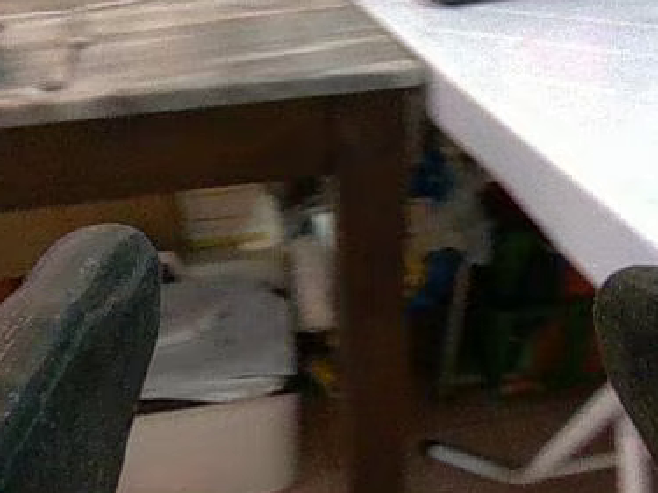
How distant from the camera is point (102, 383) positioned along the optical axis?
0.260 ft

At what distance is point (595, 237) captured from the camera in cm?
32.7

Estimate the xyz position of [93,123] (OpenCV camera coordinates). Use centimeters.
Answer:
(-17.3, -9.1, 52.8)

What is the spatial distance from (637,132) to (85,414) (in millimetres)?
380

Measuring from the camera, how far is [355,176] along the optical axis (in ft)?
1.955

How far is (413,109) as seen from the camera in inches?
22.18

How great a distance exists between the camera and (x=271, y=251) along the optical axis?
3.725 feet

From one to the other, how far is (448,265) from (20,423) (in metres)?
0.967

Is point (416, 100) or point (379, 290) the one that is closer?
point (416, 100)

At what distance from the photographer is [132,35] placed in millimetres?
667

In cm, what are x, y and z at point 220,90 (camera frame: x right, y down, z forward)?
(-7.9, -11.4, 51.7)

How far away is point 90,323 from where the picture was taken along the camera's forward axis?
7.6 cm

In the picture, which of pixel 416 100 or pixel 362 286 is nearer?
pixel 416 100

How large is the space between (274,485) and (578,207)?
0.858m

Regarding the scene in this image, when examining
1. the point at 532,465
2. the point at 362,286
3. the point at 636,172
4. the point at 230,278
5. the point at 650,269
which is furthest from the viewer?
the point at 230,278

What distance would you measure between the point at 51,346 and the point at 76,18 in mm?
771

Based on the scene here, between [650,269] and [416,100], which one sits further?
[416,100]

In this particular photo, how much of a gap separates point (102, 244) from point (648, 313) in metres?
0.071

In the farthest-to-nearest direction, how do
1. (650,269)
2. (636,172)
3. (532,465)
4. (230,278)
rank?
(230,278), (532,465), (636,172), (650,269)

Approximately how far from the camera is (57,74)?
21.98 inches

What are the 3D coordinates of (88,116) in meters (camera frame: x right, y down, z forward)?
(-0.172, -0.094, 0.513)

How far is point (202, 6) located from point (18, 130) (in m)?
0.325

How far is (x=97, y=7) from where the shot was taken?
0.794m
